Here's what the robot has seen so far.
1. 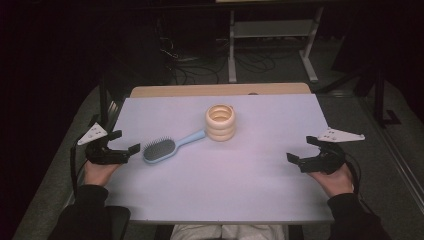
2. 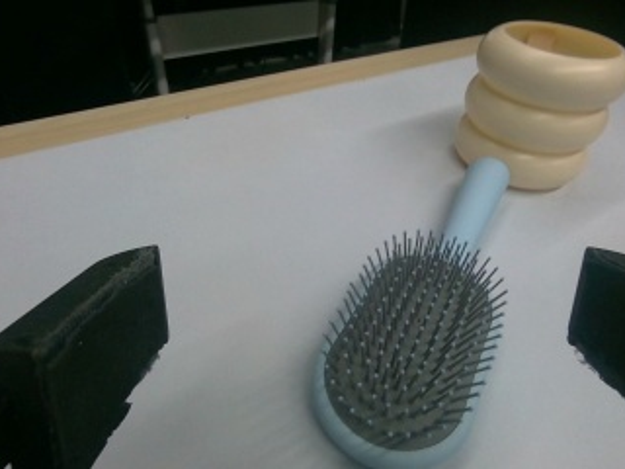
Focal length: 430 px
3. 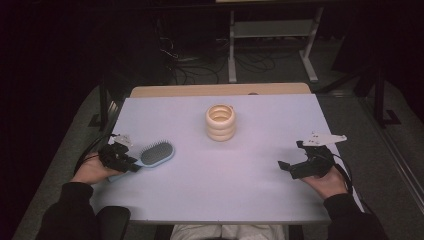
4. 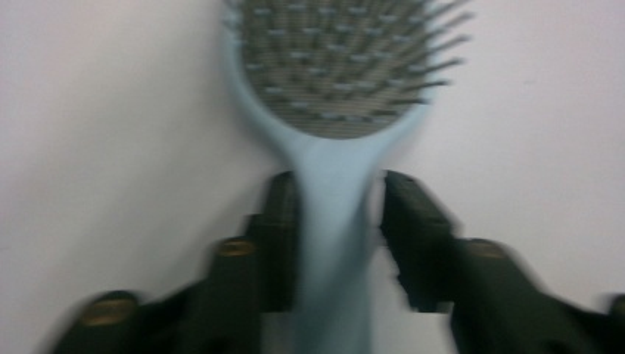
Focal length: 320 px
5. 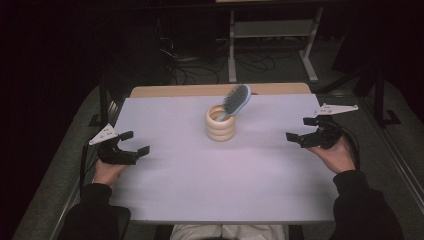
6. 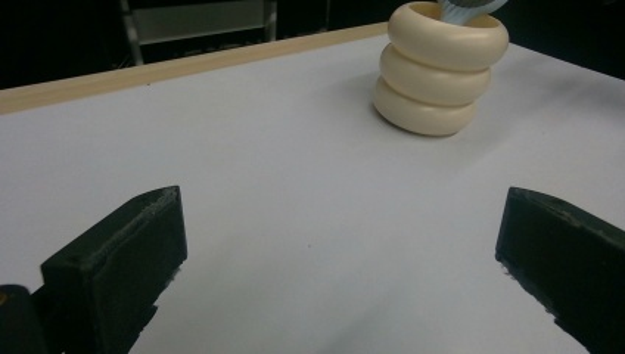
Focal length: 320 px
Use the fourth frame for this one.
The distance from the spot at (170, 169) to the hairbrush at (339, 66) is 70 mm.
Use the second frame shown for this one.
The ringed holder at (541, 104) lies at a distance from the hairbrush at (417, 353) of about 195 mm.
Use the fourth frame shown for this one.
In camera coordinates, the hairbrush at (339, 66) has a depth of 94 mm.
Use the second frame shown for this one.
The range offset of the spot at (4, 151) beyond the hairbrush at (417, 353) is 179 mm.
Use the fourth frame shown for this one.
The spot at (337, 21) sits 94 mm from the camera.
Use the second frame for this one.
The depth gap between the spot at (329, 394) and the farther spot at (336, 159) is 162 mm.
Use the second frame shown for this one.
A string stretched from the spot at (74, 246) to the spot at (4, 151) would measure 174 mm.
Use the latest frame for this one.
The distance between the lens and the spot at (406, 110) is 294 mm.
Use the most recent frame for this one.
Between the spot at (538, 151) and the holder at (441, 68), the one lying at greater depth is the spot at (538, 151).
